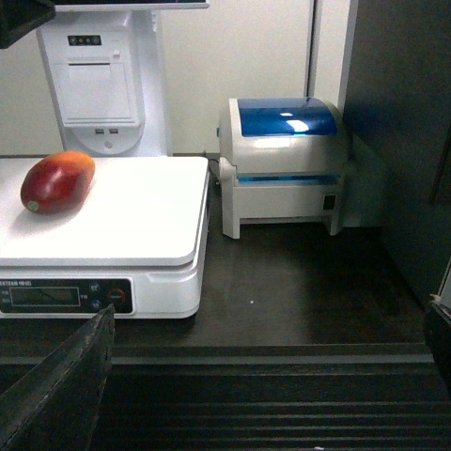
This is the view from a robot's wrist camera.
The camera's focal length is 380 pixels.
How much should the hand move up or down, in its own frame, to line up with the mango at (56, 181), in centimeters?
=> Move the gripper 8.1 centimeters down.
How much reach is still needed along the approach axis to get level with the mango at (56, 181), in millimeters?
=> 292 millimeters more.
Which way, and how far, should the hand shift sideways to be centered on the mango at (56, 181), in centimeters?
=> 19.3 centimeters left.
